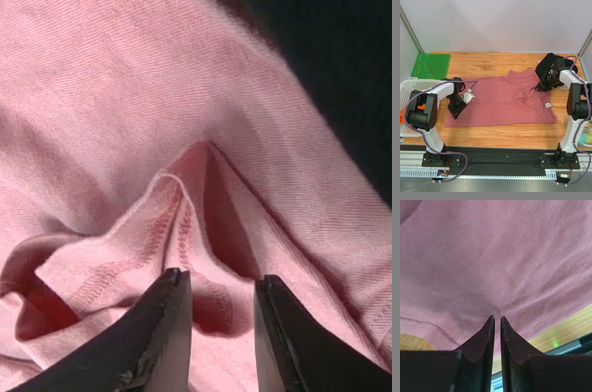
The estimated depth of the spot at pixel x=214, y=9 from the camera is 143 mm.
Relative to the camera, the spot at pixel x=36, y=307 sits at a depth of 228 mm.
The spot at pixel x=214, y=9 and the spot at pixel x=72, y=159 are 86 mm apart.
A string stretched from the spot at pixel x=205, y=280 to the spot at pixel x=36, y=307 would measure 79 mm.
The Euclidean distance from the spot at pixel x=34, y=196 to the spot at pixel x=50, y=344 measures 55 mm.
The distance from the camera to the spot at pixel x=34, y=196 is 234 mm.
